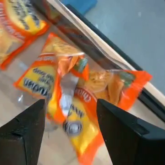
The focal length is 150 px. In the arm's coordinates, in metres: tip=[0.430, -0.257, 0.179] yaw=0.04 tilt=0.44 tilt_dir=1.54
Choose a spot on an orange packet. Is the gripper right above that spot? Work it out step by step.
Orange packet: at (61, 92)
Spot straight below the gripper: (67, 102)
Gap right in the picture ≈ -0.008 m
Gap up in the picture ≈ 0.011 m
Picture right, in the arm's axes = (cos(yaw), sin(yaw)) = (cos(0.04), sin(0.04)) = (0.999, 0.040)
Picture up, in the arm's axes = (-sin(yaw), cos(yaw)) = (-0.040, 0.999)
Move = gap right * picture right + gap up * picture up = -0.008 * (0.999, 0.040) + 0.011 * (-0.040, 0.999) = (-0.008, 0.011) m
New position = tip + move = (0.430, -0.257) + (-0.008, 0.011) = (0.422, -0.246) m
Length of the move = sqrt((-0.008)^2 + 0.011^2) = 0.014 m
Lined up (within 0.02 m)? 0.014 < 0.02, so yes
